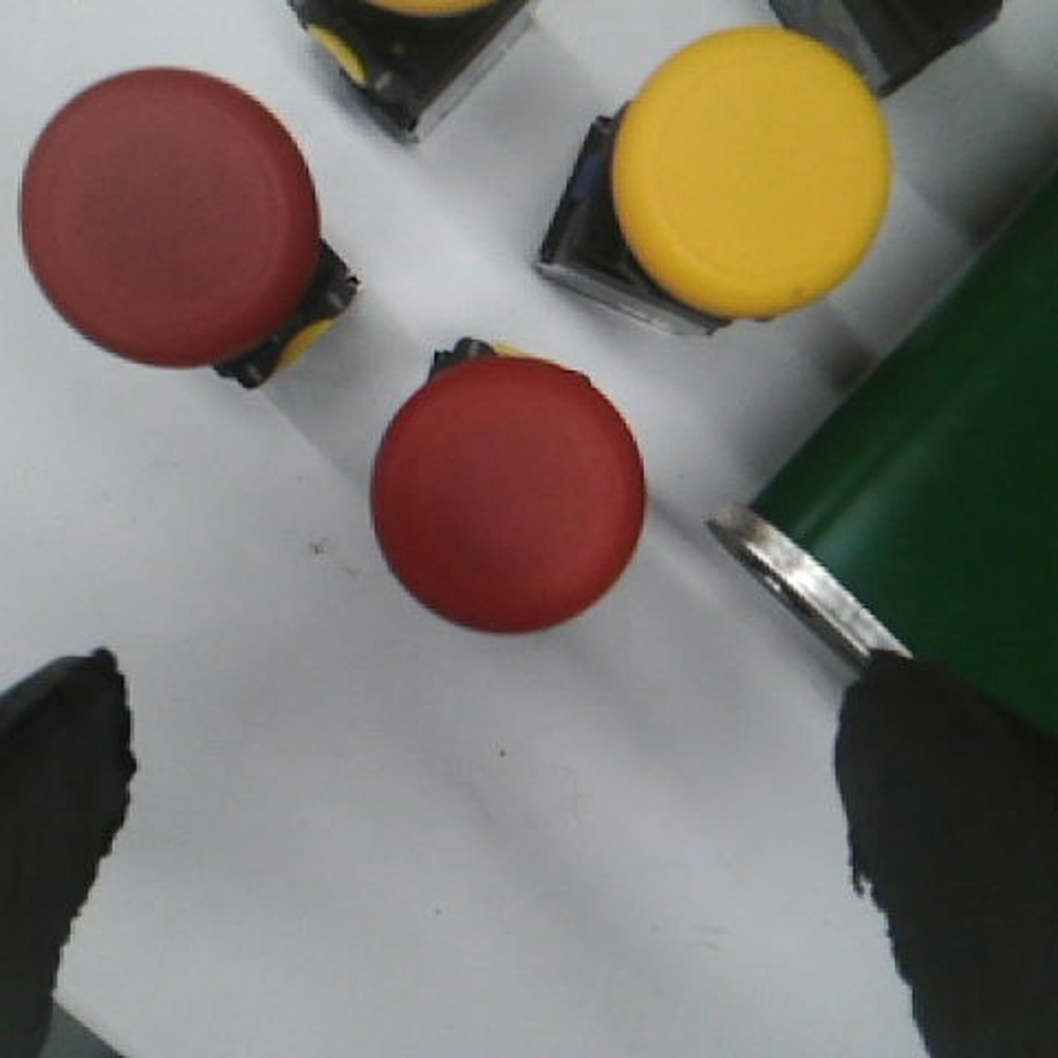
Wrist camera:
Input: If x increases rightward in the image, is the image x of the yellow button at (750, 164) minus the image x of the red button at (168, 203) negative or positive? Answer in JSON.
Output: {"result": "positive"}
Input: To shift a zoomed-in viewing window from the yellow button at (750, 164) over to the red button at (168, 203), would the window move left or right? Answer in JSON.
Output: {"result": "left"}
